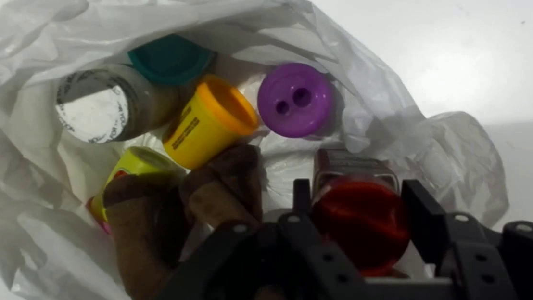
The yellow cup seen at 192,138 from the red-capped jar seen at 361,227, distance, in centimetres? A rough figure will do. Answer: 13 centimetres.
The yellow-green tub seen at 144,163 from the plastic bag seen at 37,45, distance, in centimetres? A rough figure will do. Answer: 11 centimetres.
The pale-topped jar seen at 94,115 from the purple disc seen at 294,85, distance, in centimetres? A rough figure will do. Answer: 11 centimetres.
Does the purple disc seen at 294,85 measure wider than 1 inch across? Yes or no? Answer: Yes.
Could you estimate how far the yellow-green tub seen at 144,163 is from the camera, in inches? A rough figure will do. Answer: 10 inches.
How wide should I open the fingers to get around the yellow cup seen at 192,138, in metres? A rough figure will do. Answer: 0.04 metres.
